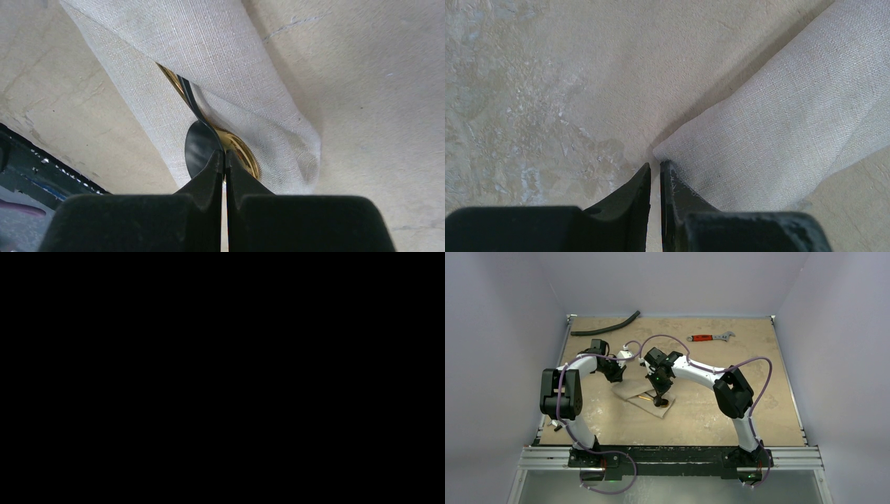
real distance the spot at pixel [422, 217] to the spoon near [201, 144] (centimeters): 19.4
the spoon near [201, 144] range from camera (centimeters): 16.5
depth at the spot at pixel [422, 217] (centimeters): 18.7
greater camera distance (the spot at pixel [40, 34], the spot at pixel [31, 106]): spot at pixel [31, 106]
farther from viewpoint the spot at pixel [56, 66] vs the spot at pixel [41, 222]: spot at pixel [41, 222]
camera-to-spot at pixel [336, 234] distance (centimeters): 3.1
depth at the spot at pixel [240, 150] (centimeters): 16.4
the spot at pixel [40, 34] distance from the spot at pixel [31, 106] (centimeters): 8.8
